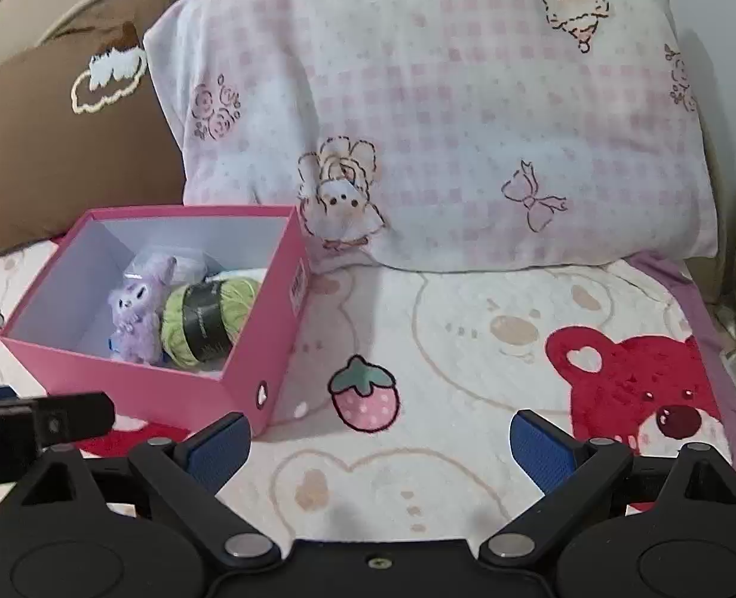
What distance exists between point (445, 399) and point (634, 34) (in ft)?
1.466

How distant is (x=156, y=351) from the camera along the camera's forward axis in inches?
15.85

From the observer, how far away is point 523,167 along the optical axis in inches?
17.17

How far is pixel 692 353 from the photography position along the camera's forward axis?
0.377m

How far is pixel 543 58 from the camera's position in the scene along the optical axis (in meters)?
0.397

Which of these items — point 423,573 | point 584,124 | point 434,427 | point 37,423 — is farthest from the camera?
point 584,124

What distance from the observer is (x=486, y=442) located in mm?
355

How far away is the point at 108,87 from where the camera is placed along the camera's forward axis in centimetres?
50.0

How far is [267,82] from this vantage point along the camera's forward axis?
1.450ft

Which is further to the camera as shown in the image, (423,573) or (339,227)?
(339,227)

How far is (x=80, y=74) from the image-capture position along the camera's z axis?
50.2cm

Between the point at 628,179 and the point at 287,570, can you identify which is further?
the point at 628,179

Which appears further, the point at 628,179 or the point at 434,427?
the point at 628,179

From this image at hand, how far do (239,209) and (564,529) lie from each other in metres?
0.434

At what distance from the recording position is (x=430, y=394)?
0.394 metres

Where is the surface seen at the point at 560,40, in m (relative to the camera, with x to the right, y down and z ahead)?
(0.204, -0.282, 0.390)

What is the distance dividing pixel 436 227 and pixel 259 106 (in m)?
0.238

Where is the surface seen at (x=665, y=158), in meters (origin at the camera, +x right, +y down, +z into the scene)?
(0.334, -0.163, 0.405)

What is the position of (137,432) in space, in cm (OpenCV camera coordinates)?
(-22.8, 12.9, 38.4)

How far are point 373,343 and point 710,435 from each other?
34.8cm

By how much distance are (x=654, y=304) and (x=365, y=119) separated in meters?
0.382

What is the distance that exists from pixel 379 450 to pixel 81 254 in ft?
1.368

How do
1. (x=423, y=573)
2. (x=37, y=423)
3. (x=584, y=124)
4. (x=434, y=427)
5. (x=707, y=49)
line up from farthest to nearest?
(x=707, y=49) → (x=584, y=124) → (x=434, y=427) → (x=37, y=423) → (x=423, y=573)
